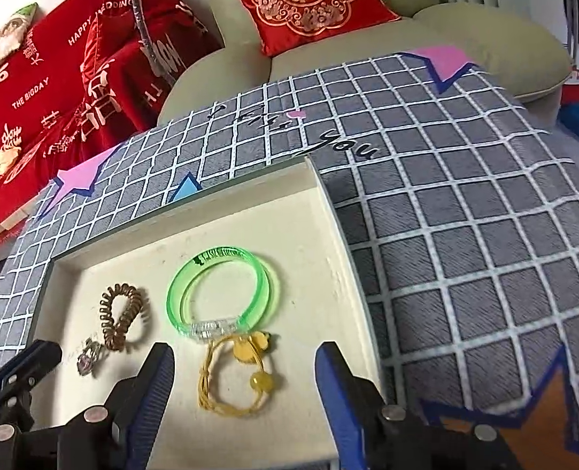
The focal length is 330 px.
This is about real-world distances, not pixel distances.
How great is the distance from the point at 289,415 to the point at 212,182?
0.239m

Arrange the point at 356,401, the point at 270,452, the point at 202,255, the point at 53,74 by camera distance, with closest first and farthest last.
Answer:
1. the point at 356,401
2. the point at 270,452
3. the point at 202,255
4. the point at 53,74

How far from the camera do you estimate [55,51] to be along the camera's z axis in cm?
109.3

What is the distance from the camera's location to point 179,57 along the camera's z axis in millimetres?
1016

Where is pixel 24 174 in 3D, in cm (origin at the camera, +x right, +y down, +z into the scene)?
(-100.2, -27.0, 95.4)

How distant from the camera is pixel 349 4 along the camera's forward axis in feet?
2.439

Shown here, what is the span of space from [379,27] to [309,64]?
0.844ft

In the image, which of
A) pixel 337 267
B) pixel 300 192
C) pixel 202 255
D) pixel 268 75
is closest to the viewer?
pixel 337 267

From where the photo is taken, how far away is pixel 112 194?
38.8 centimetres

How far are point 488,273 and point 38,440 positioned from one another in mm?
243

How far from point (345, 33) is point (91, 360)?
916 millimetres

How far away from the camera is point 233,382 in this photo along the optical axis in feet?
0.621

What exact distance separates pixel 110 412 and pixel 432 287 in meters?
0.190

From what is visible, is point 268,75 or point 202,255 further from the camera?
point 268,75

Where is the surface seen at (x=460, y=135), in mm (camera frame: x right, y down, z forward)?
(165, -97, 276)

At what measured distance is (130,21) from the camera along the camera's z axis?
937 millimetres

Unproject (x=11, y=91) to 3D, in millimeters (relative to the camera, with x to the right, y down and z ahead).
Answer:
(-1413, -830, 1151)

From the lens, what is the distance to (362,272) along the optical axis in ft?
0.716

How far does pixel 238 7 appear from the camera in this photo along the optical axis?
2.815ft

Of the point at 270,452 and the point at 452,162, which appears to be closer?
the point at 270,452

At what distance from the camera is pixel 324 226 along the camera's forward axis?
250 millimetres

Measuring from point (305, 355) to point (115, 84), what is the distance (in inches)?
33.73
